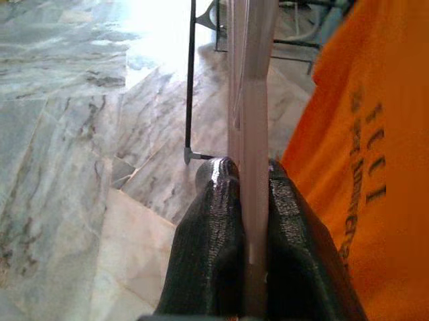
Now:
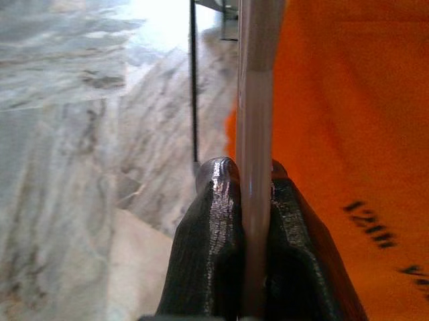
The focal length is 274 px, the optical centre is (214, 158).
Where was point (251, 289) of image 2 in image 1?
on the gripper
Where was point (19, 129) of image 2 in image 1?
[22, 116]
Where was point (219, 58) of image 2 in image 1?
[212, 67]
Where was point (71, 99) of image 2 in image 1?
[74, 94]
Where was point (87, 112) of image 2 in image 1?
[88, 105]
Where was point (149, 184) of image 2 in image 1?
[143, 168]
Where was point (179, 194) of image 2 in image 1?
[172, 178]
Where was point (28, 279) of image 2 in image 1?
[20, 248]
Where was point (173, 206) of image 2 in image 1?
[165, 188]
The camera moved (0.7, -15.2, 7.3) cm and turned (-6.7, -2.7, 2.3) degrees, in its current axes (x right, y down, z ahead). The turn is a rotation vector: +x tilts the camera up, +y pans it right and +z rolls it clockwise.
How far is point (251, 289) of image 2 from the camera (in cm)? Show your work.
In image 1: it moves with the camera, so can't triangulate
Depth by eye ≈ 6.3 cm
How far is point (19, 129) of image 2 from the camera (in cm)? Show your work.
In image 1: (22, 116)
Lens distortion: small
Without the rotation = (22, 116) rotated by (6.7, 2.7, -2.3) degrees = (34, 92)
Parallax in y = 92 − 129 = -37 px
Pixels from centre = 92 − 158 = -66 px
Depth = (focal length × move down − pixels from centre × move ahead) ÷ parallax = (274 × (-15.2) − (-66) × 7.3) ÷ (-37) = (-4164.8 − (-481.8)) ÷ (-37) = -3683 ÷ (-37) = 99.5 cm
